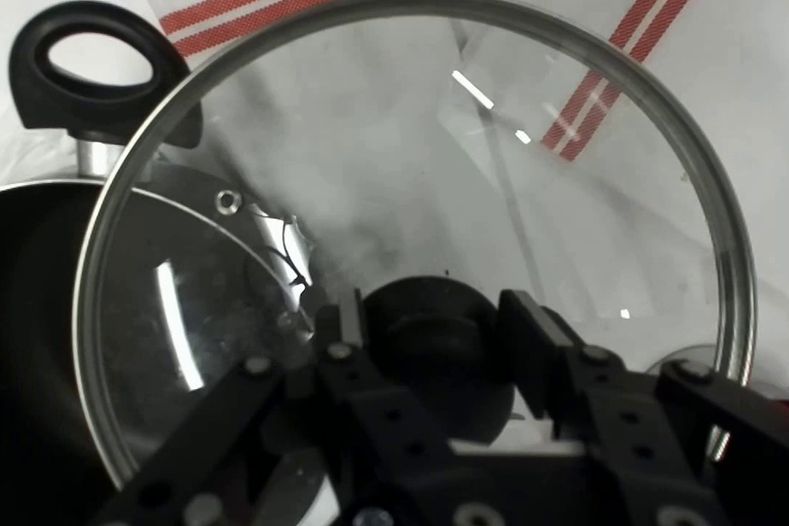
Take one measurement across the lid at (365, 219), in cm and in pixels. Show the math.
Real size ≈ 22.9 cm
Endpoints: (79, 267), (719, 162)
Size in pixels = √((719 - 79)² + (267 - 162)²) = 649 px
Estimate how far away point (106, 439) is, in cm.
20.3
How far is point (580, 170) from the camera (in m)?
0.329
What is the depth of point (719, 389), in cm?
11.3
